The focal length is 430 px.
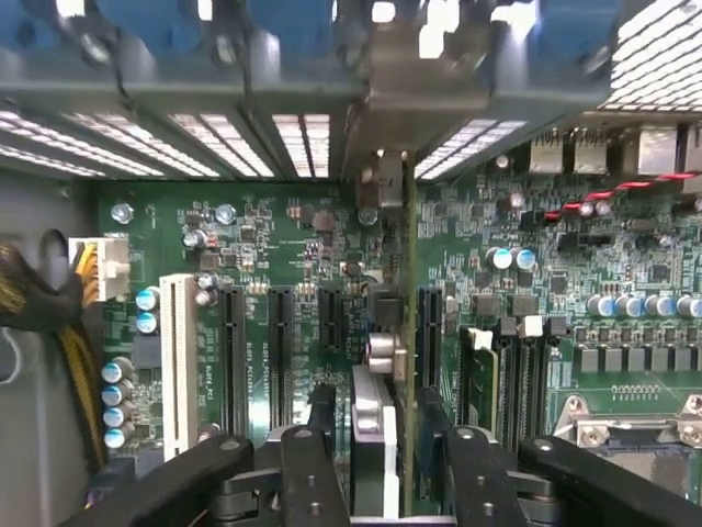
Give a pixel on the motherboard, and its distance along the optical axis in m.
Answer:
(274,236), 0.183 m

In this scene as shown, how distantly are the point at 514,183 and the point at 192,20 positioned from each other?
6.06 inches

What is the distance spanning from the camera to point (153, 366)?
18.0 centimetres

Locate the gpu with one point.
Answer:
[384, 428]

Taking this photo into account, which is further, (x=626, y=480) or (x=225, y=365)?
(x=225, y=365)

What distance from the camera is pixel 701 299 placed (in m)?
0.186

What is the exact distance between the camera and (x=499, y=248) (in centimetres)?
18.1

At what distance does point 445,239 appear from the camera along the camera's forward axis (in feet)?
0.612

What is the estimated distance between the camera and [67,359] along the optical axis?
165 mm

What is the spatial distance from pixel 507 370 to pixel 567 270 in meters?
0.051

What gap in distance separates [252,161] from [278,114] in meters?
0.055

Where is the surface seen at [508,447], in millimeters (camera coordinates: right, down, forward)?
(71, 80, 191)

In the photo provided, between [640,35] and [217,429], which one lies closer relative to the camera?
[640,35]

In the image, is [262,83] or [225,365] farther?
[225,365]

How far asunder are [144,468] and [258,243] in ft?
0.354

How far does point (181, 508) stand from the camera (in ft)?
0.263

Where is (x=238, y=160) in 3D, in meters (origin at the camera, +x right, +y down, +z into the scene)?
(-0.035, -0.034, 0.137)

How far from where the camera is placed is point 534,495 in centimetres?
9.1

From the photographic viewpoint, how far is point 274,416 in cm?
18.7
